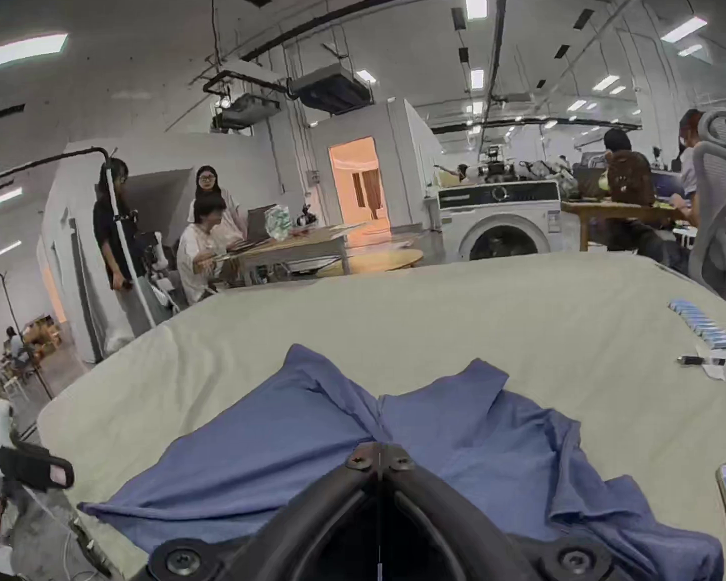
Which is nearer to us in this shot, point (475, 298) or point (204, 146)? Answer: Point (475, 298)
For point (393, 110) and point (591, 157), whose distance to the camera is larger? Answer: Point (393, 110)
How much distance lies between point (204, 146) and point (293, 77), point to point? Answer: 2.34 m
